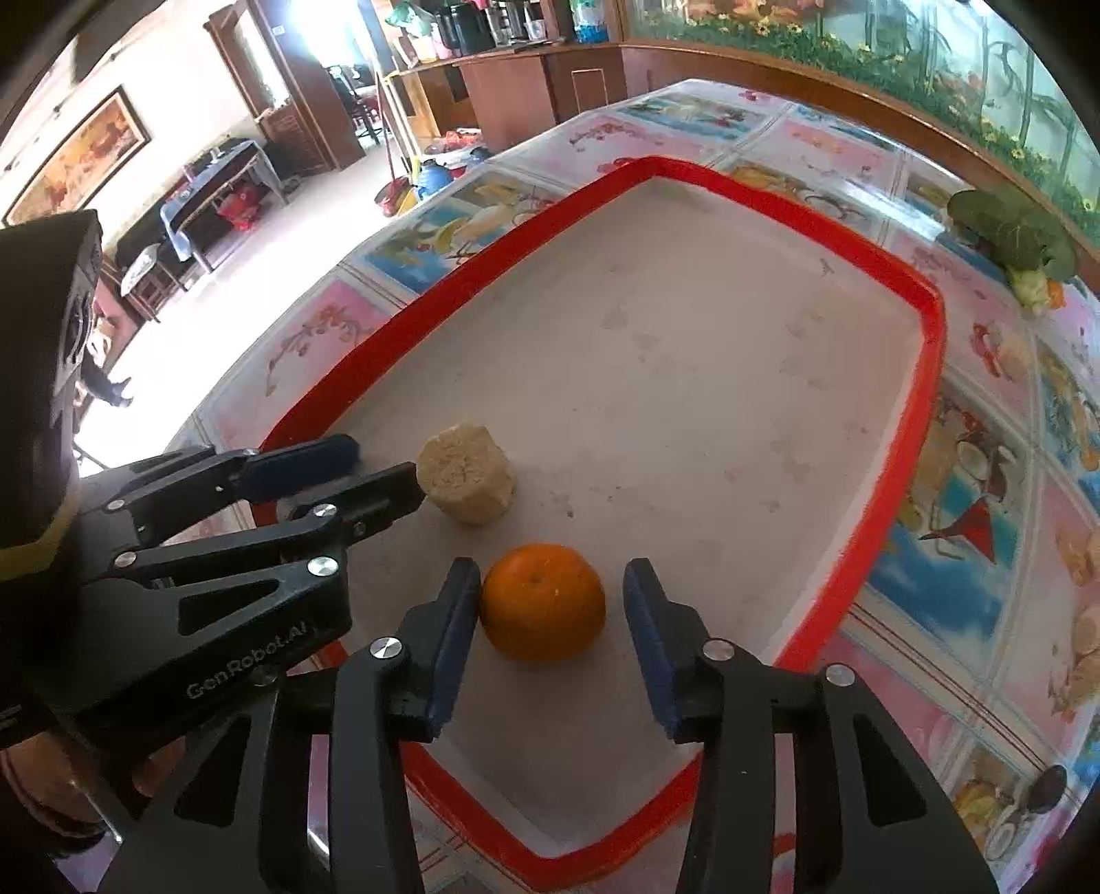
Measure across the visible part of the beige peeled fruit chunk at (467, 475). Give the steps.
Physical span ≈ 2.6 cm
Opposite edges: (432, 501), (501, 451)
Span in the image = √((501 − 432)² + (501 − 451)²) = 85 px
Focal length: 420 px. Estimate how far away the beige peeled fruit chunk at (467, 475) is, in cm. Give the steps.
Depth = focal length × physical span ÷ span in the image = 420 × 2.6 ÷ 85 = 12.8 cm
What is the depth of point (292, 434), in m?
0.166
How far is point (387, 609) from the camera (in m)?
0.141
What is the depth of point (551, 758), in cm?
10.9
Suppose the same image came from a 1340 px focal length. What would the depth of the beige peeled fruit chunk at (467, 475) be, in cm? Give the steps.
Depth = focal length × physical span ÷ span in the image = 1340 × 2.6 ÷ 85 = 41.0 cm
